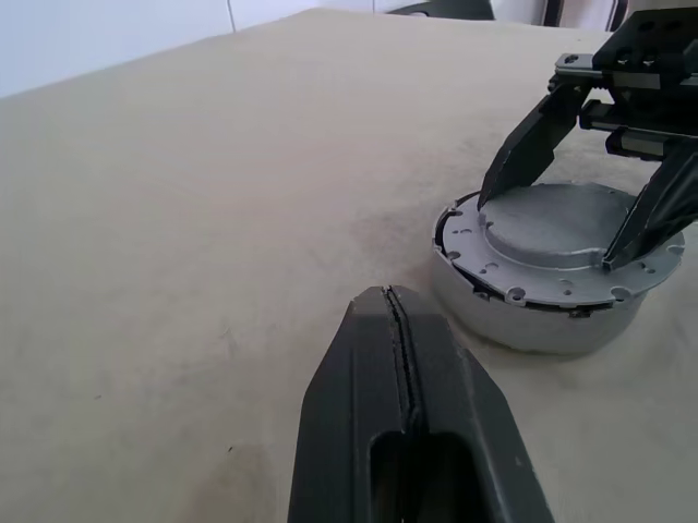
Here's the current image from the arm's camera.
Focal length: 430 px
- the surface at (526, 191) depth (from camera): 0.204 meters
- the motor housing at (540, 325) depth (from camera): 0.158 meters
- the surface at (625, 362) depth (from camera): 0.159 meters
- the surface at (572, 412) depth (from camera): 0.145 meters
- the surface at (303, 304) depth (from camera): 0.195 meters
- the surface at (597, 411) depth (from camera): 0.144 meters
